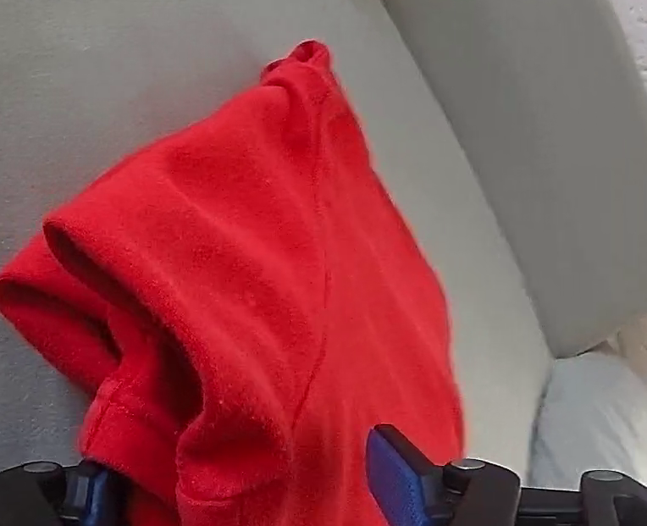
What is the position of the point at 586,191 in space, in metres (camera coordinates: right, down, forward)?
(0.311, -0.086, 0.697)

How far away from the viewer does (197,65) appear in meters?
0.242

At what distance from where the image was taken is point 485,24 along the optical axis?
64.4 centimetres

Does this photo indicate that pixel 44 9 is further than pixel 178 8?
No

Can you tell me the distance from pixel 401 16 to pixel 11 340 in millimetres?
593

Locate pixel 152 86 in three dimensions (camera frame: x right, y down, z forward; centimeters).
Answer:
(-5.8, -6.1, 20.6)

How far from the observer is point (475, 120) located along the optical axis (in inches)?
26.41

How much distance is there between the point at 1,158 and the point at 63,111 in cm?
2.5

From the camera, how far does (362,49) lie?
47.8cm

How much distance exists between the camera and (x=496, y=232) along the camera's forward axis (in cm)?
66.5

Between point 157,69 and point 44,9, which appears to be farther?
point 157,69

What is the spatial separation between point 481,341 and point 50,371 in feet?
1.327

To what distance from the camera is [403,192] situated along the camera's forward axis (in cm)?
44.3

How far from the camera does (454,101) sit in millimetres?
665

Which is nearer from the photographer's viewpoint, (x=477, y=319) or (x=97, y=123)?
(x=97, y=123)

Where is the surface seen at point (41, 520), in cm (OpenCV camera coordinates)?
(-3.9, 3.6, 7.7)

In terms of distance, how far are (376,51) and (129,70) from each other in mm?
352

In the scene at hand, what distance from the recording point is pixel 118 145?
180 millimetres

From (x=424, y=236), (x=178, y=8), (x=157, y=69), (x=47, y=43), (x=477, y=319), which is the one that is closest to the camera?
(x=47, y=43)

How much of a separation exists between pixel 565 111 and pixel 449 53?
151mm

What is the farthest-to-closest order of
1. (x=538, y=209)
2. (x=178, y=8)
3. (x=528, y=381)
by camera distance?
(x=538, y=209), (x=528, y=381), (x=178, y=8)

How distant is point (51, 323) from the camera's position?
0.131 m

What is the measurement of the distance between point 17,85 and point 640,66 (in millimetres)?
816
